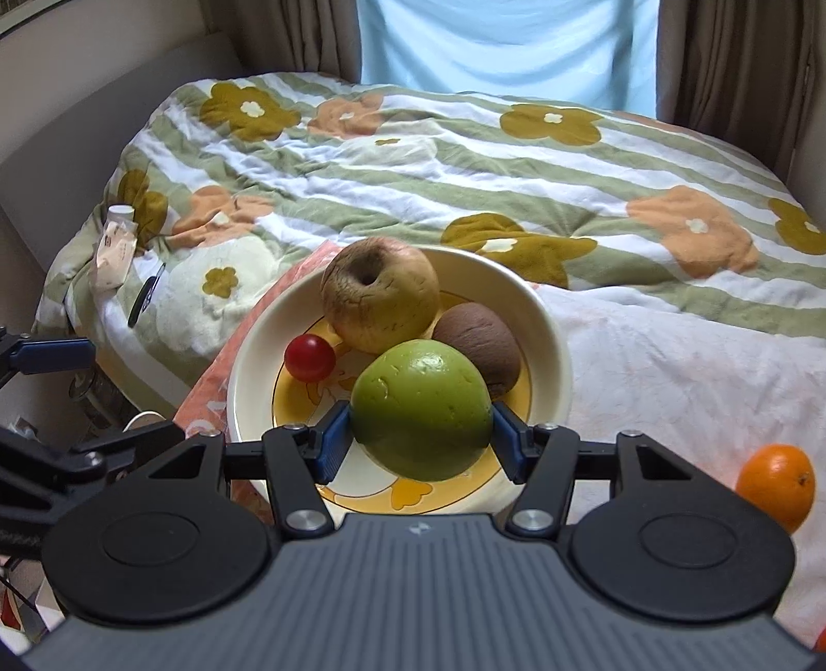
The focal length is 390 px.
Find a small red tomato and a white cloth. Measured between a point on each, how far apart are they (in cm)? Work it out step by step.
Small red tomato: pixel (310, 357), depth ~ 23.1 cm
White cloth: pixel (671, 371), depth ~ 21.8 cm
Difference across the image ~ 23.9 cm
Depth difference = 23.1 - 21.8 = 1.3 cm
Total distance = sqrt(difference across the image**2 + depth difference**2) = sqrt(23.9**2 + 1.3**2) = 23.9 cm
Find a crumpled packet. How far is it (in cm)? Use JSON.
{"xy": [116, 253], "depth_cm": 65.6}
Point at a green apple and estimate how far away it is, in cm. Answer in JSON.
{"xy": [421, 408], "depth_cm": 11.5}
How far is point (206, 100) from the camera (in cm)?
87.6
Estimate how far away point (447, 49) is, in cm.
118.4
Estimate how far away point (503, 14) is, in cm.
101.8
